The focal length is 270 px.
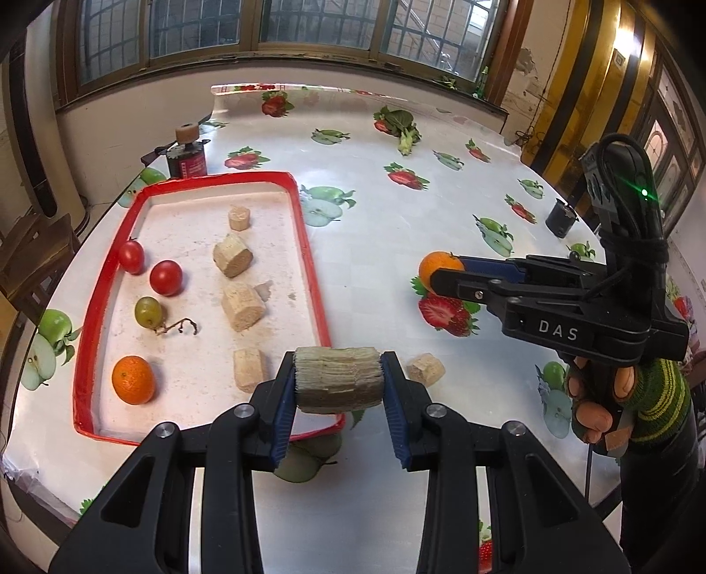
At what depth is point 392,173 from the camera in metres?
0.425

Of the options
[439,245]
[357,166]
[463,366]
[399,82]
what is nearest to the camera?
[463,366]

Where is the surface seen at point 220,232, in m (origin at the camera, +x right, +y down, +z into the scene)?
(-0.130, -0.063, 0.276)

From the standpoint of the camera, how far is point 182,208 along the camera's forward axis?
0.962 ft

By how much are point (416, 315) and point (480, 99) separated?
1443 mm

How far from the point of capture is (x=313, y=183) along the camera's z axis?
36.6cm

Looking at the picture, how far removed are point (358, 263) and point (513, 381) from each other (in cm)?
20.3

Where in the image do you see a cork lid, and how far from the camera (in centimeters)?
(187, 133), 27.2 centimeters

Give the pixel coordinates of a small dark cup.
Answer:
(561, 217)

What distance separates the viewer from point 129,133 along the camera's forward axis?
1055 mm

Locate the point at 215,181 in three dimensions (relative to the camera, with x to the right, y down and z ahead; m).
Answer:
(-0.158, -0.138, 0.303)

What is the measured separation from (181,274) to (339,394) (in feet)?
0.625

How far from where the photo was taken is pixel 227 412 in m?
0.075

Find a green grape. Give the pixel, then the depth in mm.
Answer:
(148, 311), 183 mm

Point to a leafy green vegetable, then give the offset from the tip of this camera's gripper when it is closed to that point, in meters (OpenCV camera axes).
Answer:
(403, 127), offset (0.144, -0.399, 0.393)

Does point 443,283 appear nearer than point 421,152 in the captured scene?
Yes

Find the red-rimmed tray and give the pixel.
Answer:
[309,247]

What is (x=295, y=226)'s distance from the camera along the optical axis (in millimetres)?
299

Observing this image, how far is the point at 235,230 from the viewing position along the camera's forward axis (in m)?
0.280

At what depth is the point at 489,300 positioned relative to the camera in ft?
0.475

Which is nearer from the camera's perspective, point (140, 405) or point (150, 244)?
point (140, 405)

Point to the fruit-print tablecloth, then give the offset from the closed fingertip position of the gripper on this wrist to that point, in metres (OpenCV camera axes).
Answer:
(397,212), offset (0.079, -0.139, 0.220)

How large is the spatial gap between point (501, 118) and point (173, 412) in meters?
1.752
